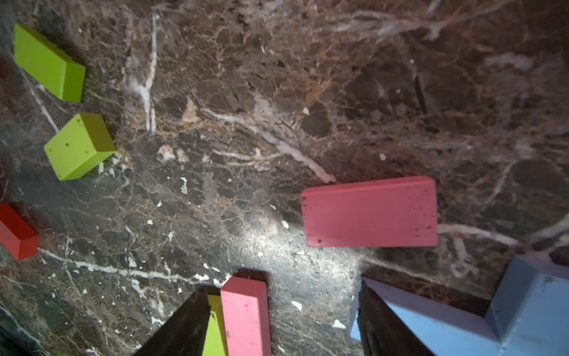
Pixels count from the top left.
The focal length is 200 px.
Which side of the lime green block at (81, 145), left or right, should a spoon go if it must sit between the lime green block at (81, 145) and the pink block at (376, 213) in the picture?
[a] right
[b] left
[a]
If the lime green block at (81, 145) and the pink block at (376, 213) swapped places, on which side of the lime green block at (81, 145) would the pink block at (376, 213) then be in the image, right or left?
[a] right
[b] left
[b]
If a lamp at the camera lit two equally pale objects, which would get less light, the lime green block at (81, 145) or the pink block at (376, 213)?
[a] the pink block
[b] the lime green block
[b]
